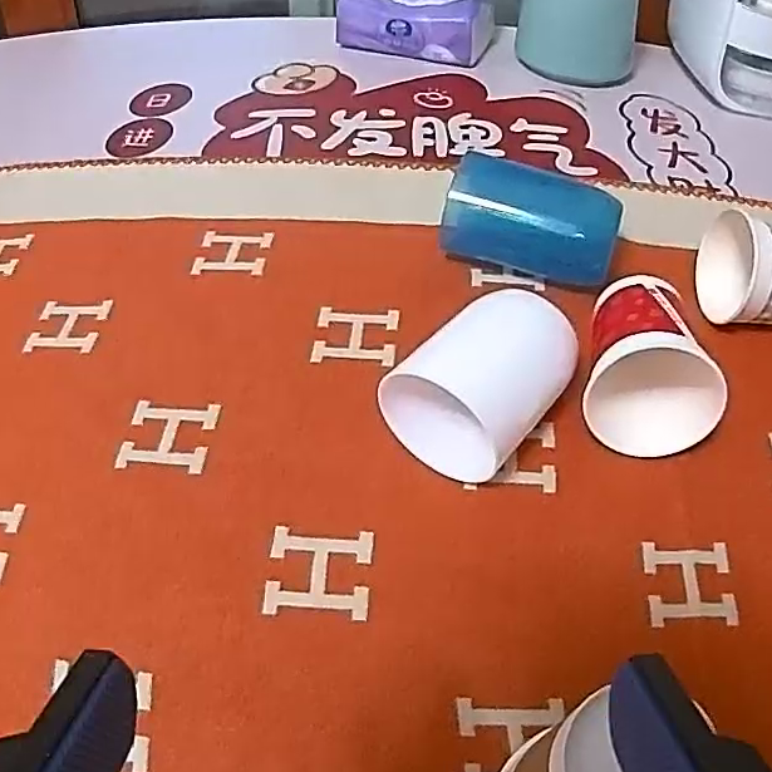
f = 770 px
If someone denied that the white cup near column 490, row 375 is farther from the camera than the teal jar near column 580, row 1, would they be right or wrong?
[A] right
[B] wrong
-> A
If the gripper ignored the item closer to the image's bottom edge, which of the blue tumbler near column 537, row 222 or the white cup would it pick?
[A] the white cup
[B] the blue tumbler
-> B
